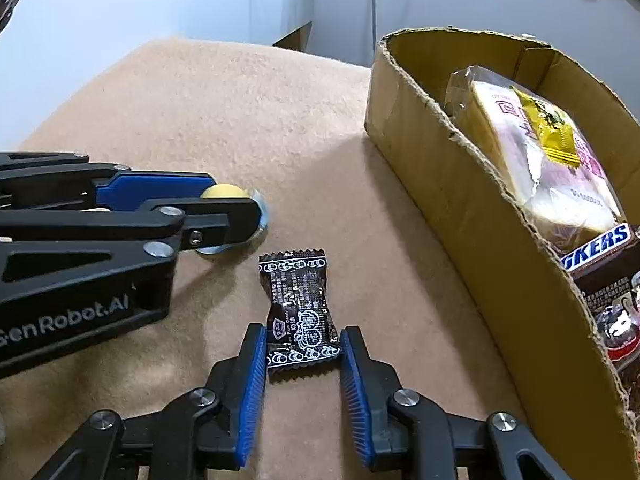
Question: Do you know how wide the black candy wrapper is? Report lengths in millimetres. Reply in plain English.
Answer: roughly 23 mm

Question: Who's farther from the camera here, the cardboard box or the black candy wrapper? Reply in plain English.
Answer: The black candy wrapper, I'd say.

